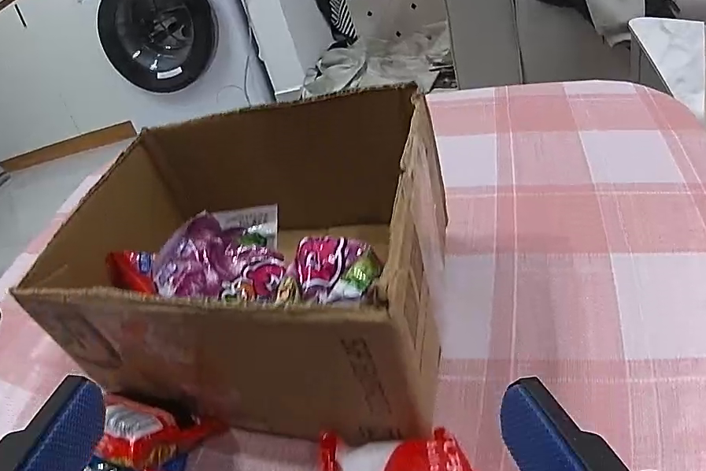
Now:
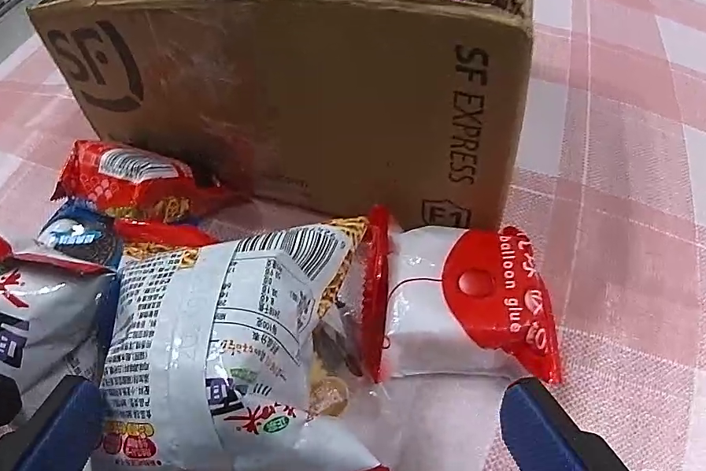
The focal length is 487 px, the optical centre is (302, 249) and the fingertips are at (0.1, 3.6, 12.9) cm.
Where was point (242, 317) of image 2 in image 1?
out of view
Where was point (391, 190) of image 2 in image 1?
[334, 420]
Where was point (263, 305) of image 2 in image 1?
out of view
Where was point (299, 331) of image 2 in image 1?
out of view
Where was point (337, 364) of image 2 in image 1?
out of view
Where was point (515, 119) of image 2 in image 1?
[405, 372]
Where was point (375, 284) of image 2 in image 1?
out of view
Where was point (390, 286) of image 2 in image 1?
out of view
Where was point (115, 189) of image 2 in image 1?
[115, 444]
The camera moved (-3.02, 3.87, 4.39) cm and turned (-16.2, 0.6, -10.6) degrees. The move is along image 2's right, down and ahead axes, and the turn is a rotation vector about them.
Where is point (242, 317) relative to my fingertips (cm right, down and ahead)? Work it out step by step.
Match in image 1: out of view, so can't triangulate
Depth by eye: about 11.4 cm
Right of the camera = (x - centre x) * depth / focal length = (242 - 302) * 11.4 / 487 = -1.4 cm
Down from the camera = (y - centre y) * depth / focal length = (317 - 249) * 11.4 / 487 = 1.6 cm
Offset = (right, down, depth) - fingertips = (-1.4, 1.6, 11.4) - (0.1, 3.6, 12.9) = (-1.5, -2.0, -1.5) cm
Between the fingers? no
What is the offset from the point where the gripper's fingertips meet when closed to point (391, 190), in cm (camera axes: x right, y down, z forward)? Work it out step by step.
Match in image 1: (334, 420)
Lens distortion: too large to triangulate
Depth by eye: about 17.3 cm
Right of the camera = (x - centre x) * depth / focal length = (391 - 302) * 17.3 / 487 = 3.2 cm
Down from the camera = (y - centre y) * depth / focal length = (190 - 249) * 17.3 / 487 = -2.1 cm
Offset = (right, down, depth) - fingertips = (3.2, -2.1, 17.3) - (0.1, 3.6, 12.9) = (3.1, -5.7, 4.4) cm
Between the fingers? no
